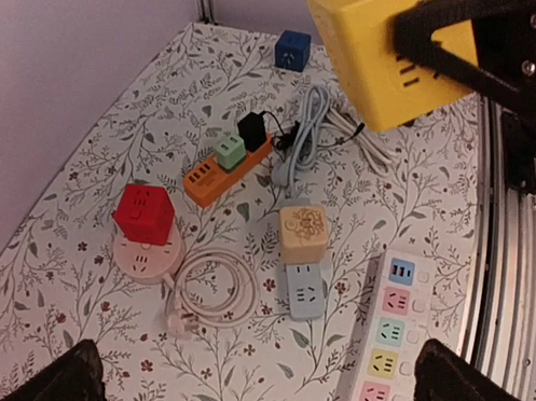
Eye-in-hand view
In the camera view, is neither 'the gripper is left of the yellow cube @ (x=305, y=232)' nor 'the yellow cube @ (x=305, y=232) is right of the gripper' false? -> yes
To slide the red plug cube @ (x=145, y=216) toward the centre of the photo, which side of it should you push on, right or left? -> left
Taking x as the pixel column, increasing rightward, which object would argmax over x return: the red plug cube @ (x=145, y=216) or the yellow cube @ (x=305, y=232)? -> the yellow cube
